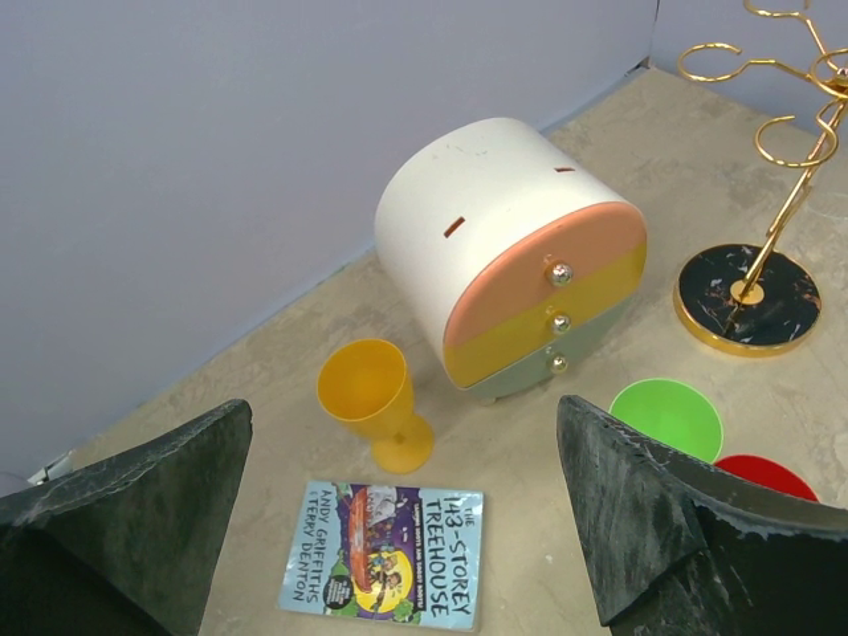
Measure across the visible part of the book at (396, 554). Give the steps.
Real size ≈ 19.7 cm
Endpoints: (291, 545), (479, 562)
Apparent size = sqrt((479 - 291)^2 + (562 - 545)^2) = 189 px
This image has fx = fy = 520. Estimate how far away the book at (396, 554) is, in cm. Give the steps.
Distance from the camera = focal length * real size / apparent size = 520 * 19.7 / 189 = 54.2 cm
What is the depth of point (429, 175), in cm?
48.6
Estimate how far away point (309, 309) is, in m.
0.744
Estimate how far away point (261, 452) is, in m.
0.631
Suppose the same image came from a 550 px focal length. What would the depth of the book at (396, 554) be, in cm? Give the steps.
Distance from the camera = focal length * real size / apparent size = 550 * 19.7 / 189 = 57.3 cm
